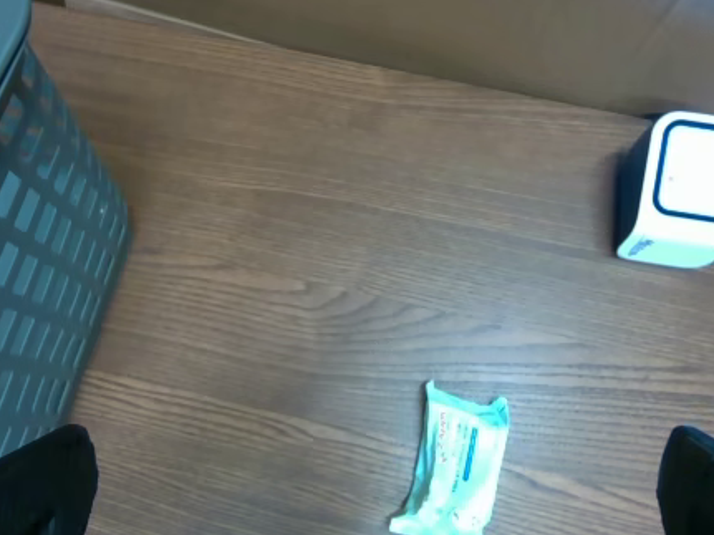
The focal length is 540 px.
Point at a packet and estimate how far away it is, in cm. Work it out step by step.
Position in the image: (444, 515)
Edges: (418, 457), (497, 477)
Span in the image = √((497 - 418)² + (477 - 457)²) = 81 px
Real span ≈ 6.6 cm
Depth = focal length · real span / span in the image = 540 · 6.6 / 81 = 44.0 cm
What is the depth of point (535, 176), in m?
0.550
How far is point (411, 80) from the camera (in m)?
0.584
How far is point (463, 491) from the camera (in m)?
0.434
